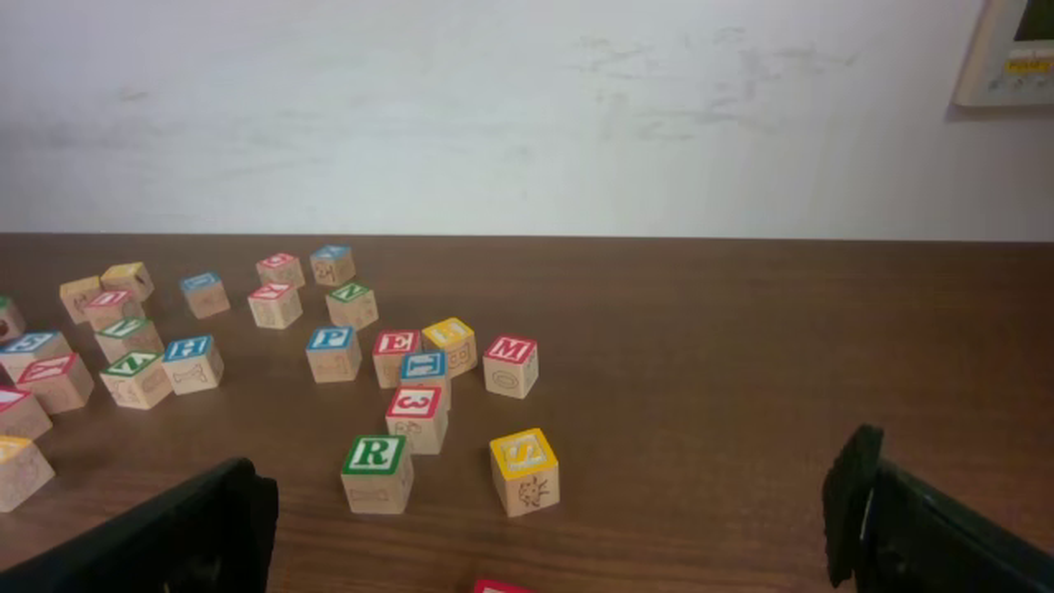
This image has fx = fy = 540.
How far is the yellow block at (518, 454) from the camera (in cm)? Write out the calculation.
Actual span: about 2.9 cm
Edges: (498, 461), (548, 446)
Apparent span = sqrt((548 - 498)^2 + (461 - 446)^2) = 52 px
Distance = focal length * actual span / apparent span = 540 * 2.9 / 52 = 30.1 cm
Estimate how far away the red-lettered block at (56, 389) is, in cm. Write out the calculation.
Actual span: about 3.9 cm
Edges: (50, 360), (62, 411)
Apparent span = sqrt((62 - 50)^2 + (411 - 360)^2) = 52 px
Distance = focal length * actual span / apparent span = 540 * 3.9 / 52 = 40.5 cm
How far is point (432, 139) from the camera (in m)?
0.597
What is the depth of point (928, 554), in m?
0.070
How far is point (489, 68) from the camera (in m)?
0.552
